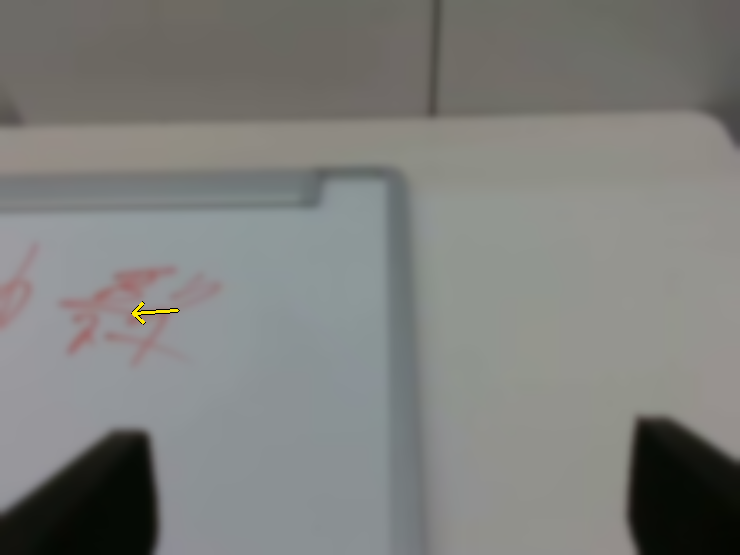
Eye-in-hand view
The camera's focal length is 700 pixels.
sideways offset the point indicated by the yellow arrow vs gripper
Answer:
0.162m left.
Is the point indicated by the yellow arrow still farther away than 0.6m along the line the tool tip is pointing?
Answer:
No.
